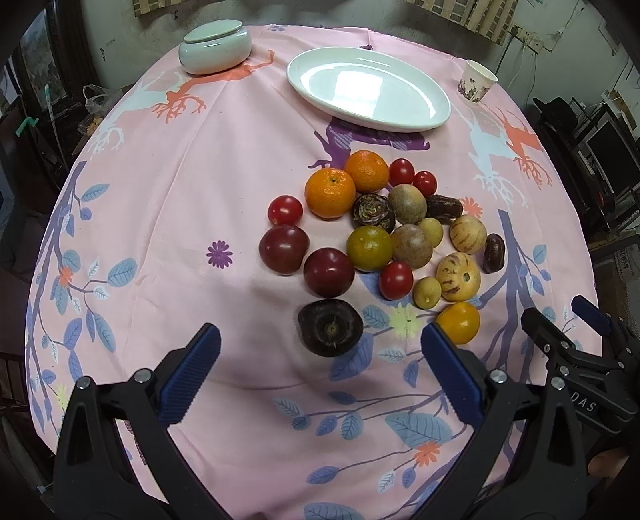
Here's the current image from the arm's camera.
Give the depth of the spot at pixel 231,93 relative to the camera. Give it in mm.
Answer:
291 mm.
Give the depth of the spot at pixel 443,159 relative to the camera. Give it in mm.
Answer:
284 mm.
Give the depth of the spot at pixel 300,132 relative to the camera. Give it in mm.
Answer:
262 mm.
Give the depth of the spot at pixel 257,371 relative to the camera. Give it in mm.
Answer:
175 mm.
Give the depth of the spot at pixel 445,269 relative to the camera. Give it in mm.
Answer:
199 mm.
